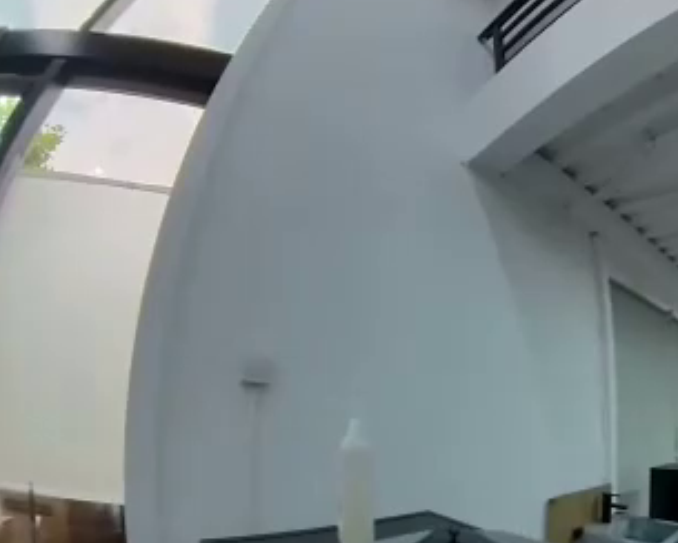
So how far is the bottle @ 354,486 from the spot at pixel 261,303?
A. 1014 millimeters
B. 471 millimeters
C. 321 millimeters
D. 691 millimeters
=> D
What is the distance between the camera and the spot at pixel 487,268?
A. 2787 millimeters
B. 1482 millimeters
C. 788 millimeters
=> B
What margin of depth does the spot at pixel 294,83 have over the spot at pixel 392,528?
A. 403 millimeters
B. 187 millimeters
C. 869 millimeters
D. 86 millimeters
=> C
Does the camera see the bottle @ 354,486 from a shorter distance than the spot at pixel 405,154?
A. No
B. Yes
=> B
